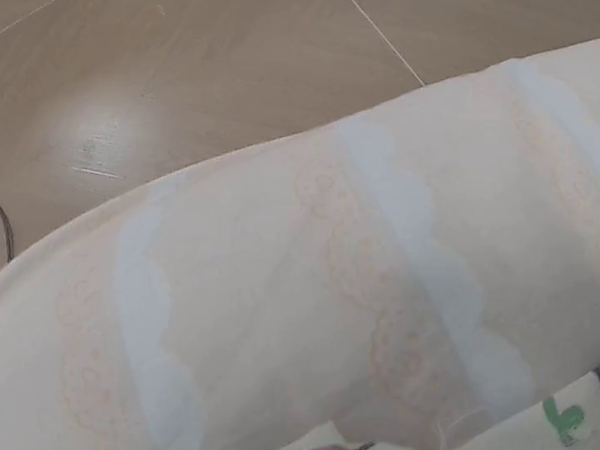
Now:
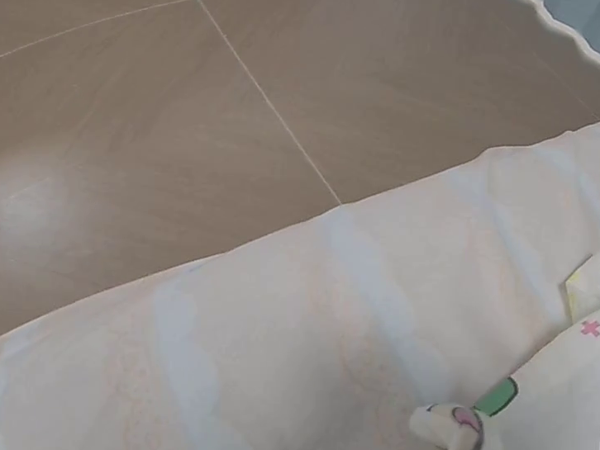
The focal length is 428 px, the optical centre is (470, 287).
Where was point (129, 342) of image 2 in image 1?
[322, 164]
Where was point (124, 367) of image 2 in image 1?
[319, 188]
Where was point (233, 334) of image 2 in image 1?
[443, 157]
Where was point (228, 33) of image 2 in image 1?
out of view
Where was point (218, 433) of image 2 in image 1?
[438, 256]
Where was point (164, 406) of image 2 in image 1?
[373, 228]
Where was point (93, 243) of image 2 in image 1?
[193, 154]
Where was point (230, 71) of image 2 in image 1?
out of view
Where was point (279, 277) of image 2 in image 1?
[481, 108]
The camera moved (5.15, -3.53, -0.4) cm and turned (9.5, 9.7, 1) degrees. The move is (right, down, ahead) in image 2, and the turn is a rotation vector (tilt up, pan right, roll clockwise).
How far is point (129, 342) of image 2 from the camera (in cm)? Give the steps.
Match in image 1: (322, 164)
Lens distortion: too large to triangulate
Depth ≈ 12.3 cm
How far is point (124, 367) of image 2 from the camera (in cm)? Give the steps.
Match in image 1: (319, 188)
Lens distortion: too large to triangulate
Depth ≈ 11.8 cm
